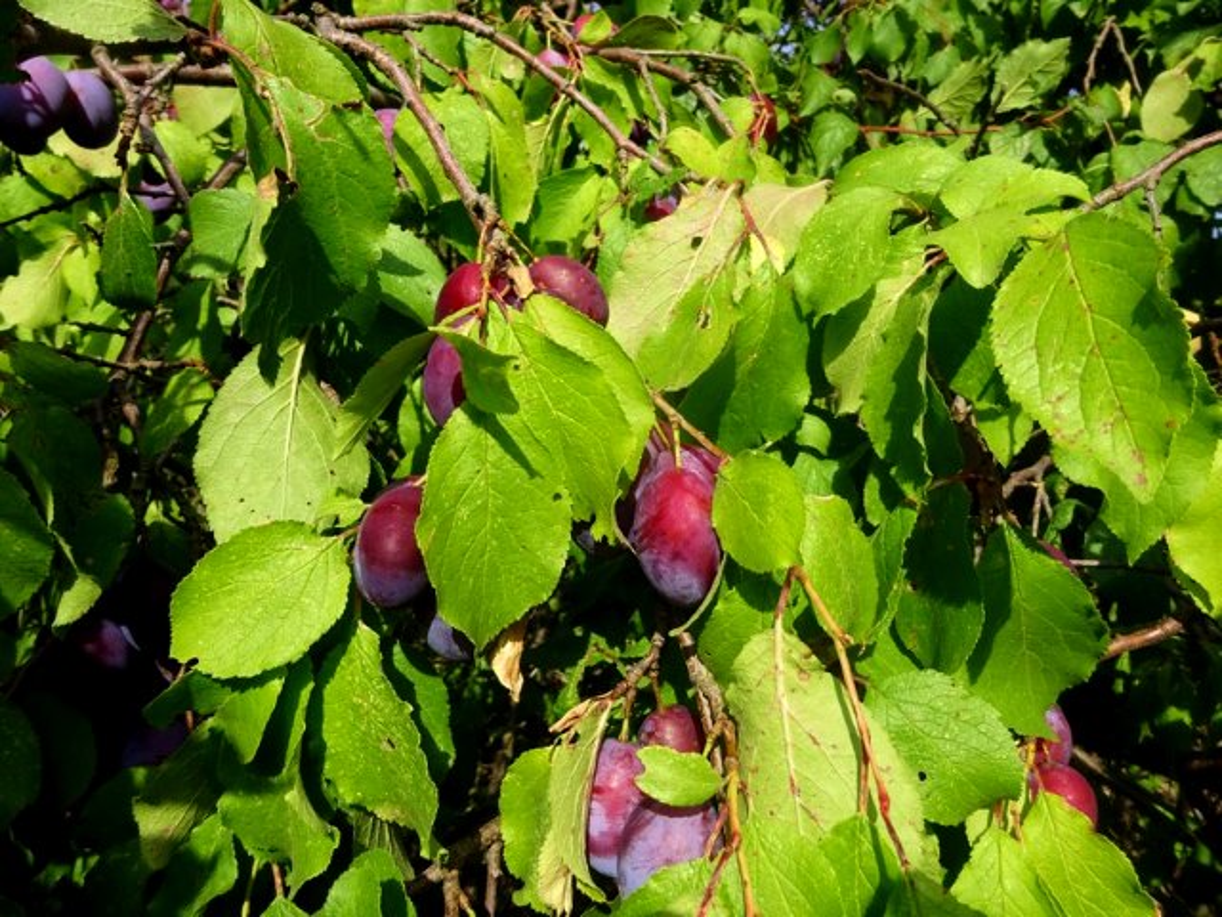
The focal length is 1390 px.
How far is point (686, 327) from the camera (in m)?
0.405
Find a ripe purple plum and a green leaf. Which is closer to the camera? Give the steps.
Ripe purple plum: pixel (676, 530), depth ≈ 36.5 cm
Green leaf: pixel (1096, 348), depth ≈ 33.1 cm
Depths: 33.1 < 36.5
Closer: green leaf
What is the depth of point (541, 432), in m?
0.337
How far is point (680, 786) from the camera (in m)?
0.333
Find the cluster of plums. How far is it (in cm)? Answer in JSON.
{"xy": [499, 291], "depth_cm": 35.2}
